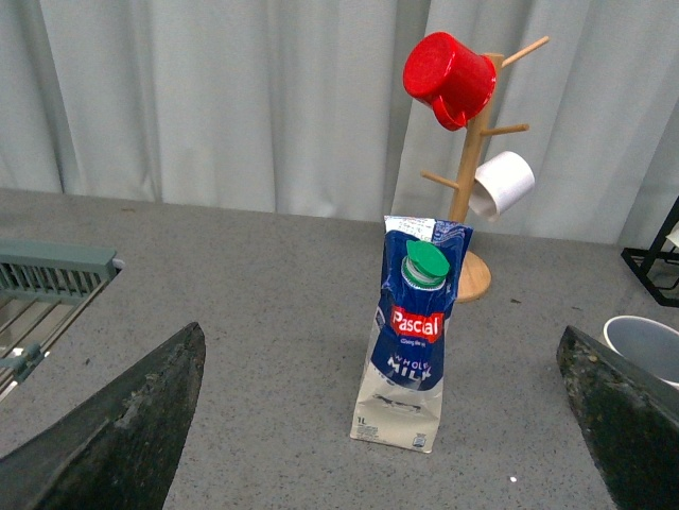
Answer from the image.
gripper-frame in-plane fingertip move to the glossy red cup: right 9.7 cm / up 1.7 cm
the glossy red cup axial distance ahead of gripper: 35.2 cm
